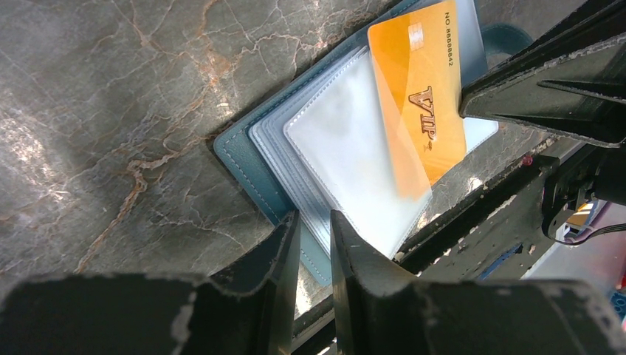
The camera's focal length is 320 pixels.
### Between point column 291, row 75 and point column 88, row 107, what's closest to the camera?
point column 88, row 107

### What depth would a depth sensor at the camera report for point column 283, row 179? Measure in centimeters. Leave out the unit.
13.3

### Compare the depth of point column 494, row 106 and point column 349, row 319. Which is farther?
point column 494, row 106

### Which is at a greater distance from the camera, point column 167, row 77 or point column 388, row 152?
point column 388, row 152

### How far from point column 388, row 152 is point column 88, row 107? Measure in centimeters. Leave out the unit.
12.0

